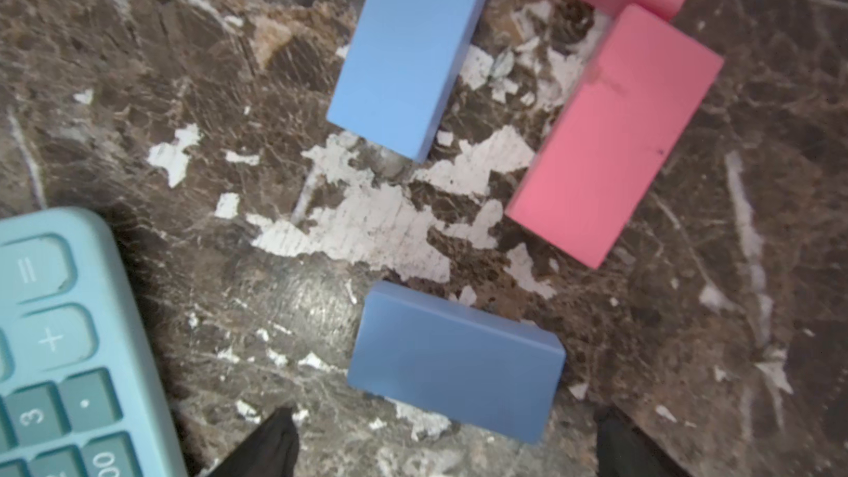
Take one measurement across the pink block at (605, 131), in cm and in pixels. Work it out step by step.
True span: about 2.9 cm
Opposite edges: (566, 107), (661, 165)
Apparent span = sqrt((661 - 566)^2 + (165 - 107)^2) = 111 px
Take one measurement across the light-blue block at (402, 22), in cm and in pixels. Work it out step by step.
True span: about 3.0 cm
Opposite edges: (362, 9), (467, 45)
Apparent span = sqrt((467 - 362)^2 + (45 - 9)^2) = 111 px
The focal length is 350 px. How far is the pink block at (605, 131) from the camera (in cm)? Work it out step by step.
Depth = focal length * true span / apparent span = 350 * 2.9 / 111 = 9.1 cm
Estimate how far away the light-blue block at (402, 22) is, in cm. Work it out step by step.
Depth = focal length * true span / apparent span = 350 * 3.0 / 111 = 9.5 cm
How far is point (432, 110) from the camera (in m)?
0.096
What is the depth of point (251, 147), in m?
0.117
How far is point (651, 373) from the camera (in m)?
0.115
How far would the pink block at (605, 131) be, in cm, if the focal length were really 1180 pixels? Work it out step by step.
Depth = focal length * true span / apparent span = 1180 * 2.9 / 111 = 30.8 cm
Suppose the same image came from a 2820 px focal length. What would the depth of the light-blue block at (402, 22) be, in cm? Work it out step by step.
Depth = focal length * true span / apparent span = 2820 * 3.0 / 111 = 76.2 cm
